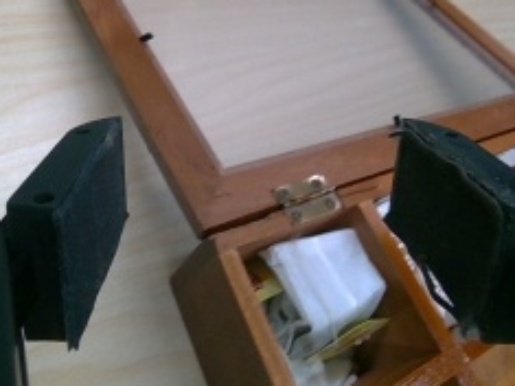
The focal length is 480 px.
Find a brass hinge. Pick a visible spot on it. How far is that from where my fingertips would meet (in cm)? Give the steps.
Where the fingertips would meet: at (262, 161), depth ≈ 11.4 cm
Brass hinge: at (310, 200), depth ≈ 17.3 cm
Ahead = object depth − fingertip depth = 17.3 − 11.4 = 5.9 cm
Right of the fingertips ≈ 2.3 cm
Down from the fingertips ≈ 1.8 cm
Distance = √(ahead² + right² + down²) = √(5.9² + 2.3² + 1.8²) = 6.6 cm
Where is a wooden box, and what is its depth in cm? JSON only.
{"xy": [281, 40], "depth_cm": 29.7}
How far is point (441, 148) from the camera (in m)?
0.09
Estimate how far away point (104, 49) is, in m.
0.20
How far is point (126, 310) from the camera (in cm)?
17.9
